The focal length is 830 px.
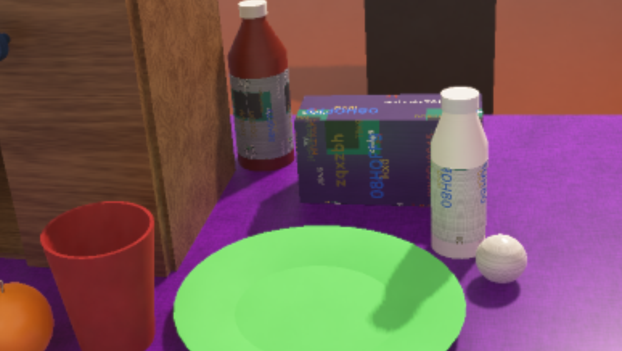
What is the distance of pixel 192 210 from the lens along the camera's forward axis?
0.801 meters

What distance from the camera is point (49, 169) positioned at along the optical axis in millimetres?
722

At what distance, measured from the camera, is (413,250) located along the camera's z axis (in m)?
0.751

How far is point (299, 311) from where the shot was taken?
0.695 m

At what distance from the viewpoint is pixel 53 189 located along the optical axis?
0.730 meters

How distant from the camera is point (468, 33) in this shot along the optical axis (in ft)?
8.277

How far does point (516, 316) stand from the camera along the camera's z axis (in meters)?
0.688

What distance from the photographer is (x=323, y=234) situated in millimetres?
785
